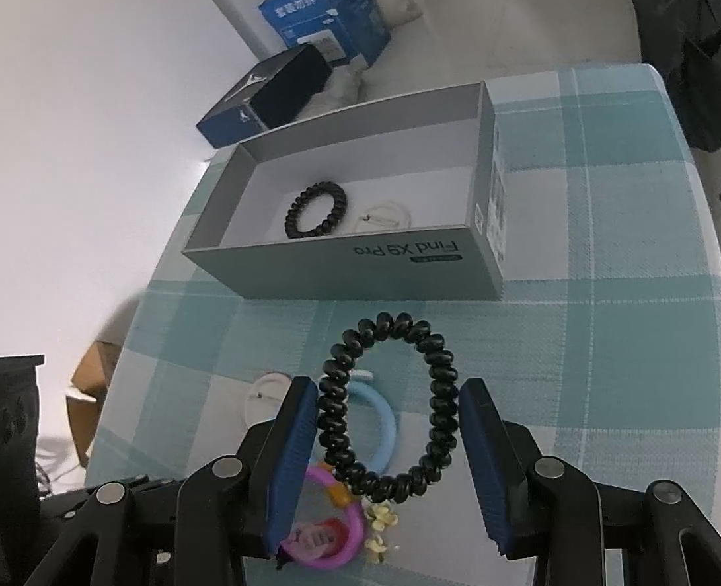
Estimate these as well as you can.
### Tell which is farther away: pixel (239, 79) or pixel (156, 440).
pixel (239, 79)

### Let me know the depth of pixel (444, 539). (in cm)
15.2

### Tell me by how much pixel (696, 155) is farther from the camera than pixel (299, 347). (in cm)
28.0

